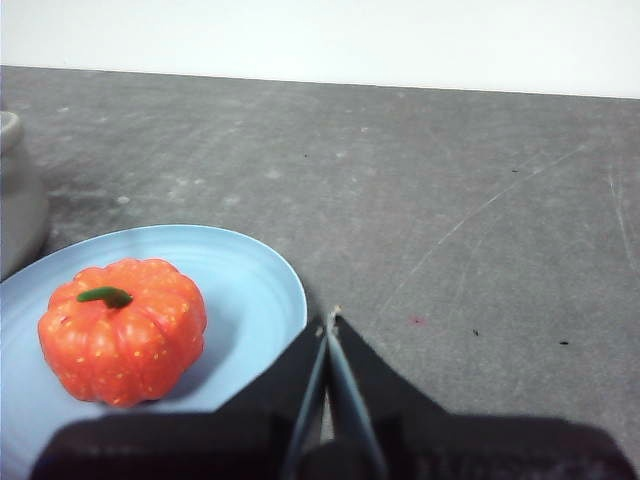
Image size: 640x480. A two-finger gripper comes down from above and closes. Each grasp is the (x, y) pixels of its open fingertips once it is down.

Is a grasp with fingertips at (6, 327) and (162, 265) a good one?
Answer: No

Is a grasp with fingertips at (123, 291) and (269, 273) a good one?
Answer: No

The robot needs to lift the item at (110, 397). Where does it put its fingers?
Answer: [[34, 364], [211, 297]]

